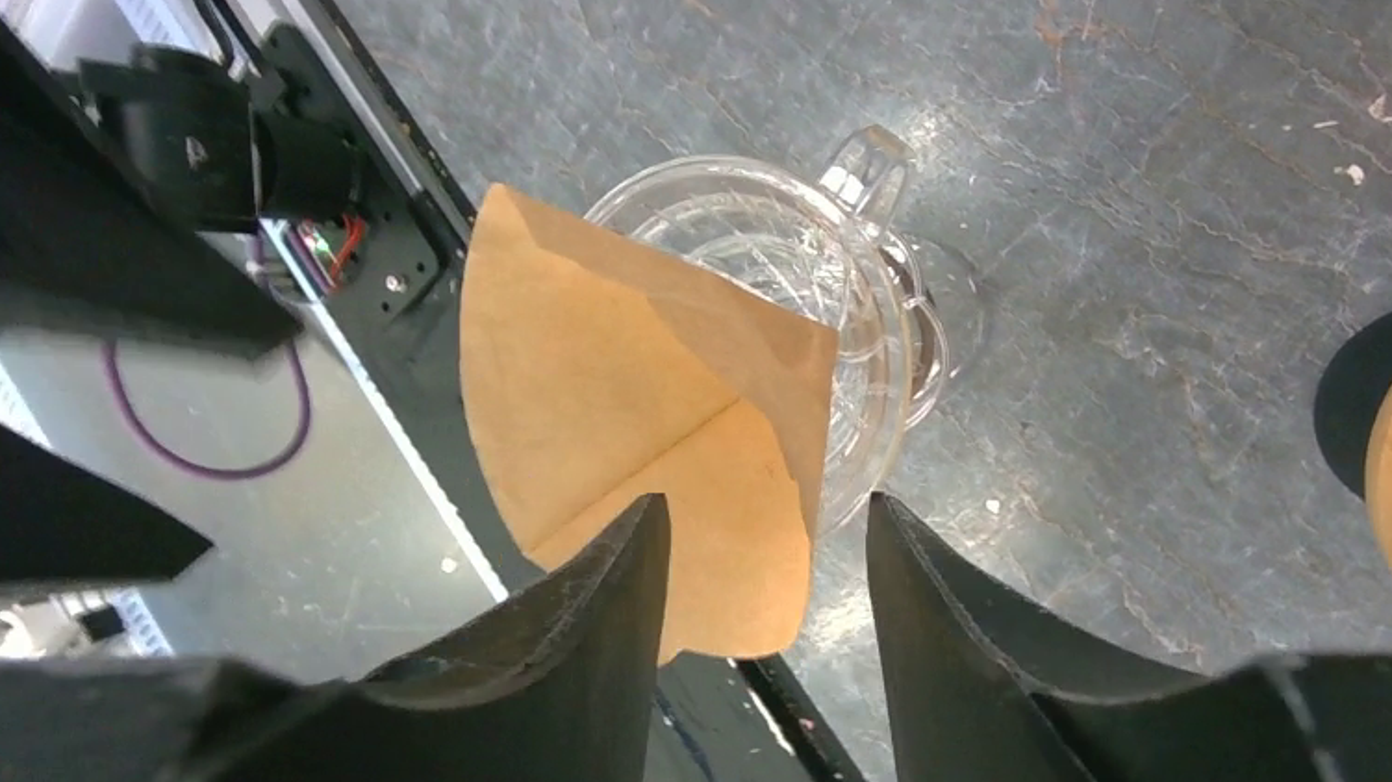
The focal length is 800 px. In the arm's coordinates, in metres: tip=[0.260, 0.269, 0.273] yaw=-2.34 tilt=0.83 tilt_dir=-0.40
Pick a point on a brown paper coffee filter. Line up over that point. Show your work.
Brown paper coffee filter: pixel (645, 380)
Where the gripper would land: (968, 391)
Gap right in the image ≈ -0.057 m
Gap up in the image ≈ 0.020 m
Image right, in the arm's axes = (cos(yaw), sin(yaw)) = (cos(-2.34), sin(-2.34)) = (-0.696, -0.718)
Image up, in the arm's axes = (-sin(yaw), cos(yaw)) = (0.718, -0.696)
Move = gap right × image right + gap up × image up = -0.057 × (-0.696, -0.718) + 0.020 × (0.718, -0.696) = (0.054, 0.027) m
New position = tip + move = (0.260, 0.269) + (0.054, 0.027) = (0.314, 0.296) m
Length of the move = √(0.054² + 0.027²) = 0.060 m
Lined up before moving (within 0.02 m)? 0.060 ≥ 0.02, so no
